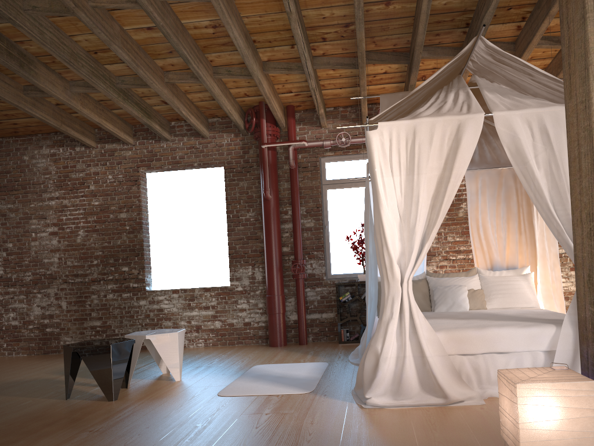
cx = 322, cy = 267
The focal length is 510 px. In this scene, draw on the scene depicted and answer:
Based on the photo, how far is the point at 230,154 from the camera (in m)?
7.55

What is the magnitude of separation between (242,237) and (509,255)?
3723 mm

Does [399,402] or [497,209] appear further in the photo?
[497,209]

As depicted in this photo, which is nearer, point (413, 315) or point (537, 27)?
point (413, 315)

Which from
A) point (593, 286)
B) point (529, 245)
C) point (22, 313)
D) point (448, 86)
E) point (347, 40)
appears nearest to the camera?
point (593, 286)

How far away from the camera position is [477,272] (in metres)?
5.95

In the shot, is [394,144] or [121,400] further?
[121,400]

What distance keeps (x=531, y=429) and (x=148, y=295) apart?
6563 mm

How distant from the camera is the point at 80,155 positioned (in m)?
7.78

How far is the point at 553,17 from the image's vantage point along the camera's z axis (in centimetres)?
473

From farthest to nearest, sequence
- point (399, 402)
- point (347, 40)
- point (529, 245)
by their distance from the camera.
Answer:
1. point (529, 245)
2. point (347, 40)
3. point (399, 402)

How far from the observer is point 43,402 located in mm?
4500

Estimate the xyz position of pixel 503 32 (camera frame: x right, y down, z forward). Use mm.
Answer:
(1936, -2523, 5511)

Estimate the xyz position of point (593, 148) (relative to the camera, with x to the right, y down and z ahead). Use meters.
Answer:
(1.10, -0.48, 2.08)

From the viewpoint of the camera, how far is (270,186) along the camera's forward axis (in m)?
7.17

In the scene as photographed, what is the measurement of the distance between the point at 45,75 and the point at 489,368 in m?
5.49

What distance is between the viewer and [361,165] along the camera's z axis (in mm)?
7450

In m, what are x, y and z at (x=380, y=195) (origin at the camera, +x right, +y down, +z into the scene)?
(0.43, -0.53, 3.78)

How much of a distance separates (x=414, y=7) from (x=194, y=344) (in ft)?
17.4

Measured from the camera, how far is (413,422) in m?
3.29

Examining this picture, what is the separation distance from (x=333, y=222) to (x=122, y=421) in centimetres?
446

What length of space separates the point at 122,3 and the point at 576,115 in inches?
156

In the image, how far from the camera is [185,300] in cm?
760
